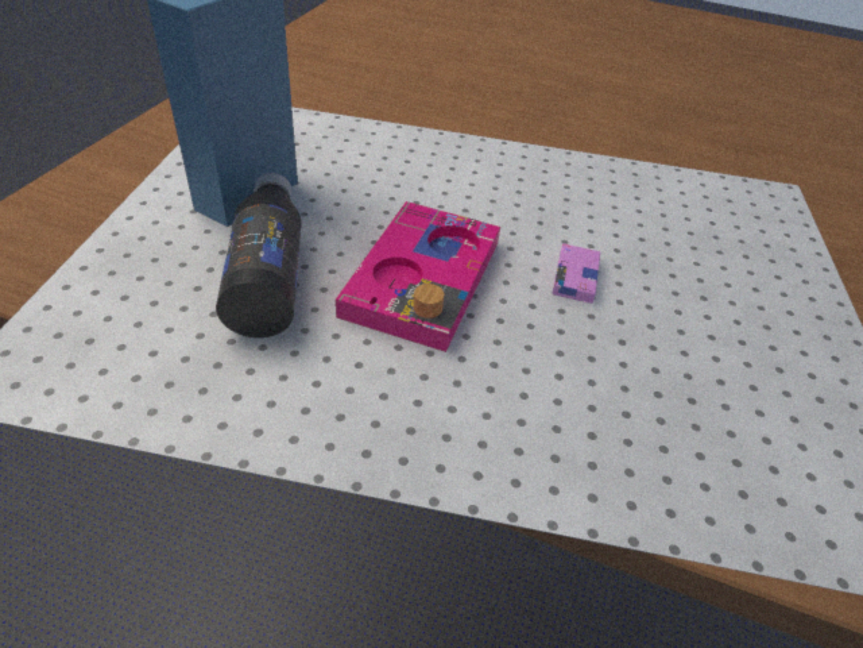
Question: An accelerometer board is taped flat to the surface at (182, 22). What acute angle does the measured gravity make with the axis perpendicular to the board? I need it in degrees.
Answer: 89°

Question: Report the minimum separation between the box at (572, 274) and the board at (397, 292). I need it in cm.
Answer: 5.2 centimeters

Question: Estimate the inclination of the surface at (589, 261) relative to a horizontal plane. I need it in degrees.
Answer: 0°

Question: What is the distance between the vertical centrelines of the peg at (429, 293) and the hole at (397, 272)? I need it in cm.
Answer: 4.3 centimeters

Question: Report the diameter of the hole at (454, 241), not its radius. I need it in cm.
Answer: 4.2 centimeters

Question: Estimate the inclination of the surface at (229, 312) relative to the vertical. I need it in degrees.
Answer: 0°

